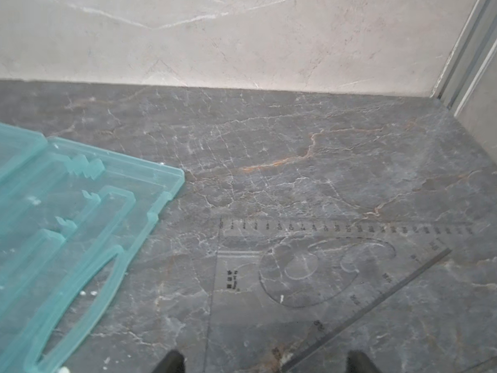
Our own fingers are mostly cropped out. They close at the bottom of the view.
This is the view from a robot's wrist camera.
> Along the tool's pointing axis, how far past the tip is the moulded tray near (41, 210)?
14 centimeters
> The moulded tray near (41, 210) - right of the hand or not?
no
